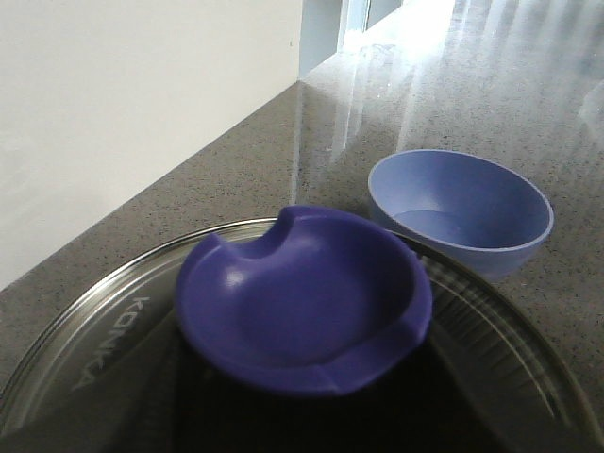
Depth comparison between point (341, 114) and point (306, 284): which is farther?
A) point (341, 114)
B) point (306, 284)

A)

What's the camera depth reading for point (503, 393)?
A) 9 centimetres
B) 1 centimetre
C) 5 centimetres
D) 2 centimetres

A)

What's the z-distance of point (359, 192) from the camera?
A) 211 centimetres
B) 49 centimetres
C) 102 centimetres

B)

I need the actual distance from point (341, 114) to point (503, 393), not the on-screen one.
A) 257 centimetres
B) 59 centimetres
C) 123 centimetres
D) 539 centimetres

B)

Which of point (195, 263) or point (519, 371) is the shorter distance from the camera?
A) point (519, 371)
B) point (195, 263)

A)

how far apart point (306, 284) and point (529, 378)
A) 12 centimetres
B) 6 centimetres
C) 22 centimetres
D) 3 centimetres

B)

